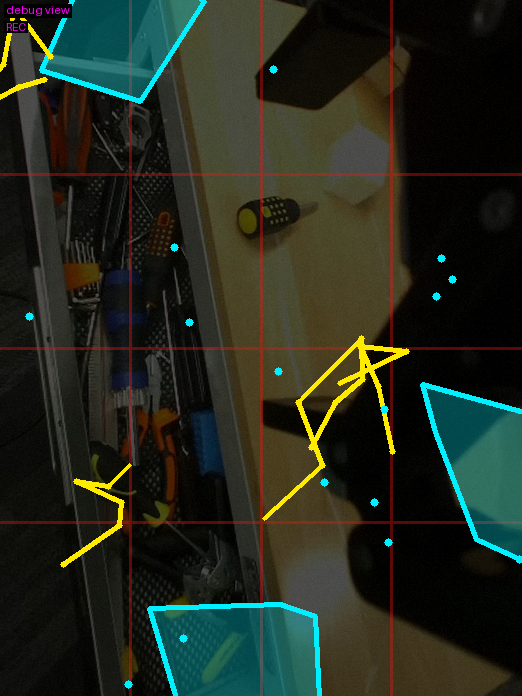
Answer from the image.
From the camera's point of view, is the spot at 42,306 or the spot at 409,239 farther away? spot at 42,306
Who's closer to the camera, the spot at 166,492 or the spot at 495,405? spot at 495,405
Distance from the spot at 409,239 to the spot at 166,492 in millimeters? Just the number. 541
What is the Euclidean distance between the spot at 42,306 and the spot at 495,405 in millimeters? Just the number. 513
